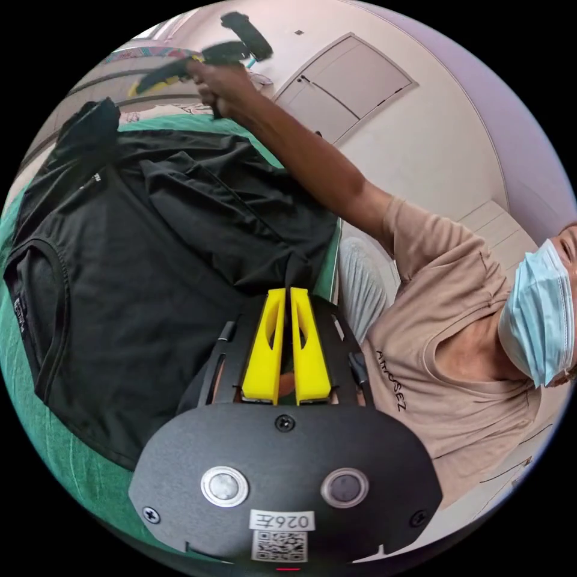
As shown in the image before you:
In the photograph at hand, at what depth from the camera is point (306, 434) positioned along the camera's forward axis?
0.042 meters

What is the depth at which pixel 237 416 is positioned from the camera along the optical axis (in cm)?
4.6

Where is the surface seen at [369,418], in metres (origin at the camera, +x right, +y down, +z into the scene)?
(0.027, 0.043, 0.045)

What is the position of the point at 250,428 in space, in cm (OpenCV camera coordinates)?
(-1.3, 4.3, 4.3)

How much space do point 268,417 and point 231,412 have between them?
13 millimetres

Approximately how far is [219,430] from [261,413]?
16mm

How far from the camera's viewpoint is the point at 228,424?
0.143ft

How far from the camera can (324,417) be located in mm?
47

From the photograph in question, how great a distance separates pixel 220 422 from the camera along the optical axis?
0.142 ft

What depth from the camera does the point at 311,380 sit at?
0.217 feet

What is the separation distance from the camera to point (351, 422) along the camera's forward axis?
0.045 meters

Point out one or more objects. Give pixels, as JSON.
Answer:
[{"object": "black long sleeve", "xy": [150, 252]}]

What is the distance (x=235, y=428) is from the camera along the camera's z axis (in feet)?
0.139
